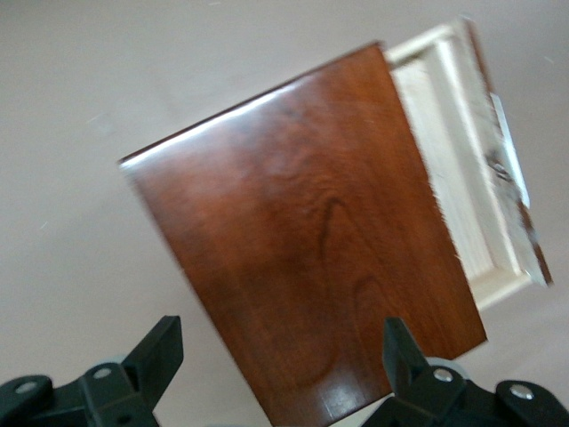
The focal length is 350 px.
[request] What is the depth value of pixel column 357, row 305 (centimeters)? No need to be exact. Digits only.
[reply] 35
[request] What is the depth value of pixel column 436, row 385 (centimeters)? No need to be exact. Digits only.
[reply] 10
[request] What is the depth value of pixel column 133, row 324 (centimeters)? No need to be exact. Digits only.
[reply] 53
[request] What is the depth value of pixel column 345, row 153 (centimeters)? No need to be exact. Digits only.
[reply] 32
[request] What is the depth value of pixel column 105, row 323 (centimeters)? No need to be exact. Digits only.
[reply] 52
